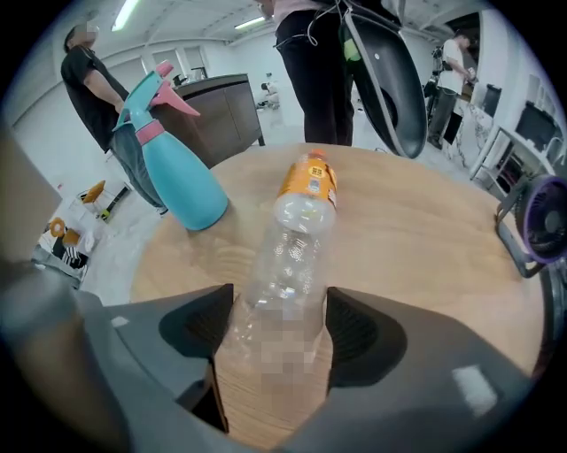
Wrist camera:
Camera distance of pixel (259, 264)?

134 mm.

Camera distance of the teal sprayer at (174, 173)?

127 mm.

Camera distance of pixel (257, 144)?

1400 mm.

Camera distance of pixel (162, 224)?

207 mm.

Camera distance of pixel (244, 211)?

191 mm.

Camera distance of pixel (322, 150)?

257 mm.

